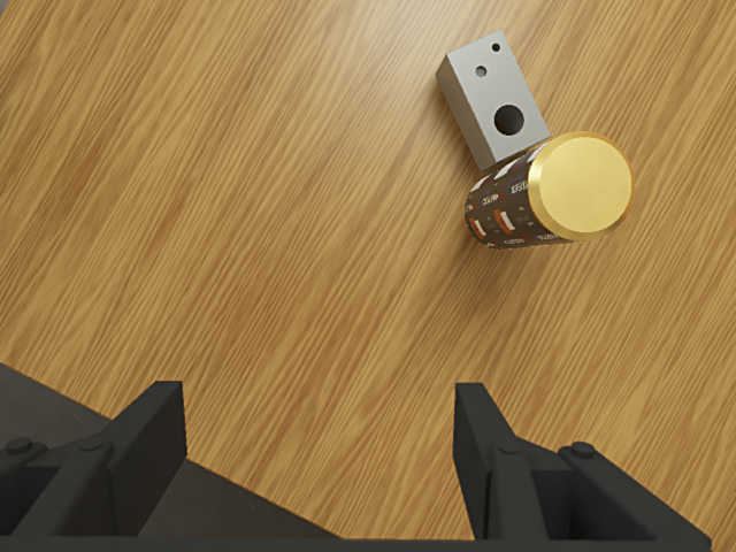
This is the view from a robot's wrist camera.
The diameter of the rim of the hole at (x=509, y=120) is 0.02 m.
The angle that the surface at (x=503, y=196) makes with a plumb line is 0°.
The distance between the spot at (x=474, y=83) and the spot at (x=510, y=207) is 0.11 m.
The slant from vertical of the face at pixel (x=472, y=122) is 1°.
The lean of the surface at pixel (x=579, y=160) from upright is 90°.
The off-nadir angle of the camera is 4°.
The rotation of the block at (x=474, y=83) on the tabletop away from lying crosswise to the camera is 64°.
